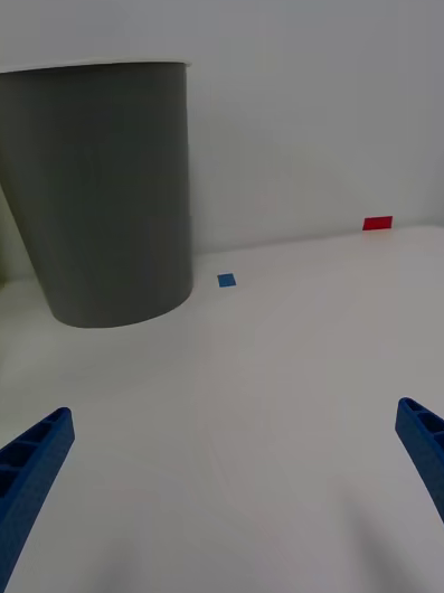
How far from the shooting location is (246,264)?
0.553 metres

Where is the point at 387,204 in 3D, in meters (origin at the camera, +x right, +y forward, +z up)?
(0.240, 0.624, 0.134)

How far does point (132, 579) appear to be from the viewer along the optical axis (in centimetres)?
20.3

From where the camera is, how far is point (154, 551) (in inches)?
8.42

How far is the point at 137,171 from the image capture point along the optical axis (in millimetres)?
373

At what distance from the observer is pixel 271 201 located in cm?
59.7

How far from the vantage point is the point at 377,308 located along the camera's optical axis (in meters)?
0.416

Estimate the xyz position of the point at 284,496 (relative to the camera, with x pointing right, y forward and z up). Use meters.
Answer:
(0.034, 0.234, -0.107)

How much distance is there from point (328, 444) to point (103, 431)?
0.147 m

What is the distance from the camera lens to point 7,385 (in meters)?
0.356

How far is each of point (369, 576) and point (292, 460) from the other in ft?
0.244

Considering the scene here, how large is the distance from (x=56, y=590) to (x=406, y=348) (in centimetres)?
28.4

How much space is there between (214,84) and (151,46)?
82 millimetres

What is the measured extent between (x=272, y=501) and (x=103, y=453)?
0.361 ft

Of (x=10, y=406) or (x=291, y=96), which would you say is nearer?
(x=10, y=406)

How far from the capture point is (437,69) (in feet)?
1.817

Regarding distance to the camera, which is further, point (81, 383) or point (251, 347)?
point (251, 347)

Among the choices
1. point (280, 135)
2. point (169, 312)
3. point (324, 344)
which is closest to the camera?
point (324, 344)

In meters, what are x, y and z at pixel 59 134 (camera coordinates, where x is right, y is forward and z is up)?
(-0.126, 0.340, 0.126)

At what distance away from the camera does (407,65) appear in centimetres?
54.6

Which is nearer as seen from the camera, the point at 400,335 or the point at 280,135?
the point at 400,335

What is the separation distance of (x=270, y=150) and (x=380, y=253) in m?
0.195

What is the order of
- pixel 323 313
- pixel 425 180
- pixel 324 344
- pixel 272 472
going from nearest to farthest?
pixel 272 472, pixel 324 344, pixel 323 313, pixel 425 180
